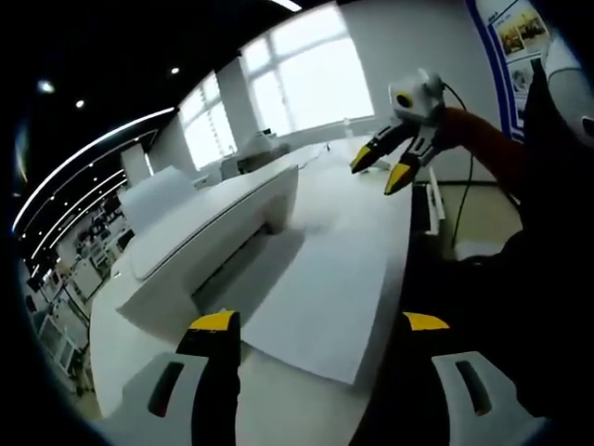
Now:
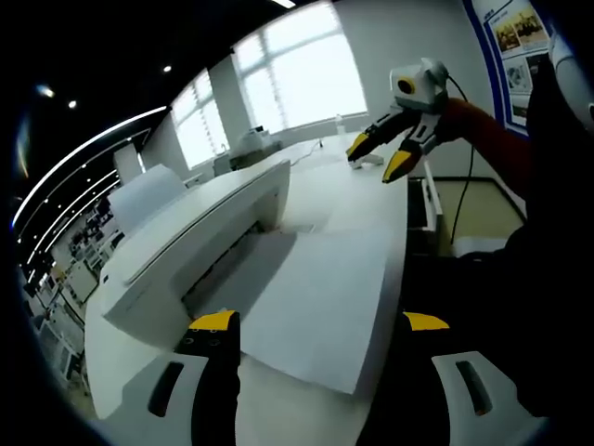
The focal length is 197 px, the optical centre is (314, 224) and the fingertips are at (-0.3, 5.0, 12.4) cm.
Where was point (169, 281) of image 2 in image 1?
[181, 278]
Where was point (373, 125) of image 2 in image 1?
[375, 138]
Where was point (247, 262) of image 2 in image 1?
[256, 262]
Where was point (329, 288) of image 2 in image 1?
[333, 288]
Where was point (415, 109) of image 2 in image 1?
[414, 120]
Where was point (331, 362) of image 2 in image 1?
[333, 355]
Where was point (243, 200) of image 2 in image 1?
[254, 203]
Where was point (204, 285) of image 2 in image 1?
[215, 283]
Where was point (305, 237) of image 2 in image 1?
[312, 239]
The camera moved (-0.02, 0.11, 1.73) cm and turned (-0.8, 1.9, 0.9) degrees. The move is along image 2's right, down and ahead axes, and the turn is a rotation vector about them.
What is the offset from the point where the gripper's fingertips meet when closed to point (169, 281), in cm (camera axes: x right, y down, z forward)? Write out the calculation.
Same point in image 1: (181, 278)
Lens distortion: too large to triangulate
Depth by eye ≈ 17.6 cm
Right of the camera ≈ -17.1 cm
Down from the camera ≈ 6.6 cm
From the fingertips = (right, down, depth) - fingertips = (-17.1, 6.6, 17.6) - (-0.3, 5.0, 12.4) = (-16.8, 1.6, 5.2) cm
Between the fingers? no
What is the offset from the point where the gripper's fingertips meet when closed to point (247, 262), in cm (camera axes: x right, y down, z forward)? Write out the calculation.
Same point in image 1: (256, 262)
Lens distortion: small
With the camera's turn undone = (256, 262) rotated by (0.8, -1.9, -0.9) degrees = (250, 260)
Shift in x = 250 - 247 = 3 px, too small to triangulate
Depth by eye ≈ 32.9 cm
Right of the camera ≈ -12.0 cm
Down from the camera ≈ 6.7 cm
From the fingertips = (right, down, depth) - fingertips = (-12.0, 6.7, 32.9) - (-0.3, 5.0, 12.4) = (-11.7, 1.7, 20.5) cm
Between the fingers? no
